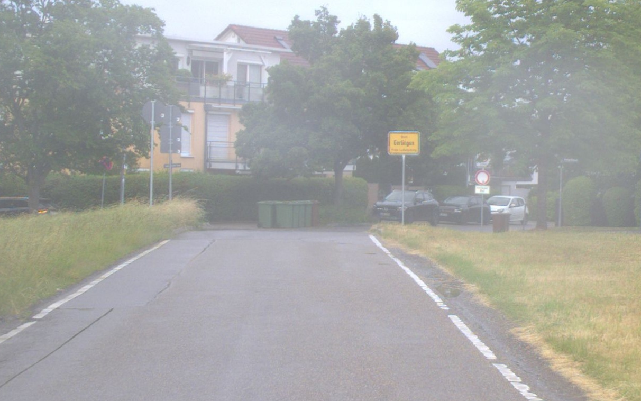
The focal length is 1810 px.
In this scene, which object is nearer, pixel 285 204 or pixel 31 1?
pixel 31 1

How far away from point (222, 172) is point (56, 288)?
176 ft

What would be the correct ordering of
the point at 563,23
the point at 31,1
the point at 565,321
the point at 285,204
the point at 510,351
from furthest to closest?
the point at 285,204 > the point at 31,1 > the point at 563,23 > the point at 565,321 > the point at 510,351

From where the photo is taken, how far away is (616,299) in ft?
71.6

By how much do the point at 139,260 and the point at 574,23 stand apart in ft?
71.4

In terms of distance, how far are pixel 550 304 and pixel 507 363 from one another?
5523 millimetres

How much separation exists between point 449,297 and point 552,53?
2999cm

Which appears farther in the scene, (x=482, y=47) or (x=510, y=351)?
(x=482, y=47)

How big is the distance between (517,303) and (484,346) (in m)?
4.57

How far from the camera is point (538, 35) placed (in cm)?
5221

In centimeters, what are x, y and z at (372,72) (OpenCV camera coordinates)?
(226, -550, 7855)

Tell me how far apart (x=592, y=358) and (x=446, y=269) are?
13.8m

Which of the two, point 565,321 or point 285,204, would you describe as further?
point 285,204

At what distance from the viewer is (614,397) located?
13.2 metres

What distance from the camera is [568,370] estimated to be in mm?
14945

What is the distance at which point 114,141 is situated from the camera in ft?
197

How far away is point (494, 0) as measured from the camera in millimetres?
53816

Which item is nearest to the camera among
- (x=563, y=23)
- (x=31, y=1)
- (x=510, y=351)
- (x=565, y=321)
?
(x=510, y=351)

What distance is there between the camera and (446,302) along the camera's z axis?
21.9m

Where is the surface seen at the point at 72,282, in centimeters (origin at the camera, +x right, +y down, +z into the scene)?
(-355, 116, 2603)

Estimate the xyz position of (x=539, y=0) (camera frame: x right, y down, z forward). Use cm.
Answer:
(624, -565, 5147)

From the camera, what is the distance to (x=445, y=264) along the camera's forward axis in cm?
3062

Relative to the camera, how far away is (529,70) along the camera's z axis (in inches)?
2015
